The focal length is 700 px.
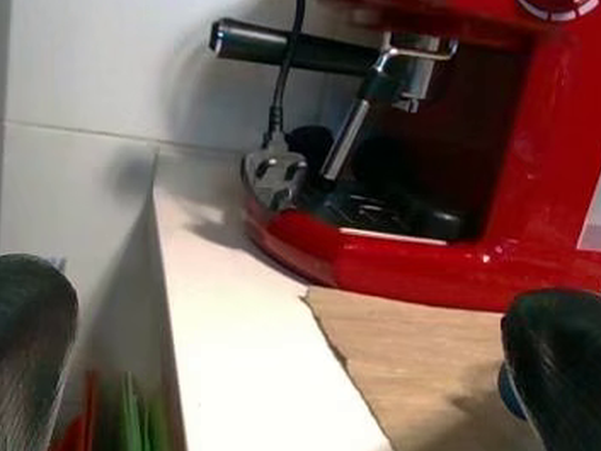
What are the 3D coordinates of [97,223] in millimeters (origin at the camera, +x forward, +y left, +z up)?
(633, 189, 2)

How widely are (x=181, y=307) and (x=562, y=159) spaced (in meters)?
0.26

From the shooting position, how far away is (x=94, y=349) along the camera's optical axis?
2.225 ft

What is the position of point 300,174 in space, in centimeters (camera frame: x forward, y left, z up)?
(47.0, 0.0, 3.4)

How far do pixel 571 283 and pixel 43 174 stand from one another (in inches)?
17.34

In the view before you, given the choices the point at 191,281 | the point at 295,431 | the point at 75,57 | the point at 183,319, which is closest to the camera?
the point at 295,431

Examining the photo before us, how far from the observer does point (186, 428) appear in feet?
0.86

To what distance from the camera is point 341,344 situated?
0.37m

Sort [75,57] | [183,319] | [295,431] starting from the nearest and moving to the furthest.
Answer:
[295,431], [183,319], [75,57]

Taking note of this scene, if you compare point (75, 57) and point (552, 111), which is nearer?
point (552, 111)

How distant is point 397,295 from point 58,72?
0.35m

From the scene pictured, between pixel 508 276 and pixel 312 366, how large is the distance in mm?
188

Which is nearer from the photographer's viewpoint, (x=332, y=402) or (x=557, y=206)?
(x=332, y=402)

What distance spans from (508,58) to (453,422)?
255 mm

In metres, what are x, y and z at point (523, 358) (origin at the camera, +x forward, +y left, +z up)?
(0.100, -0.031, -0.019)

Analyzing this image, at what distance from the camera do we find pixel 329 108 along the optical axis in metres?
0.64

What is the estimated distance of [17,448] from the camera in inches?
2.90

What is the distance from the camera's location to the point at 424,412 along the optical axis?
12.30 inches

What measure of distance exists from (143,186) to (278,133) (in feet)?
0.68

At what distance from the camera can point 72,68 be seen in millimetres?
584

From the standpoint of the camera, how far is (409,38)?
46.4 centimetres

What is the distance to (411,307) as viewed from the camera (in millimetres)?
445
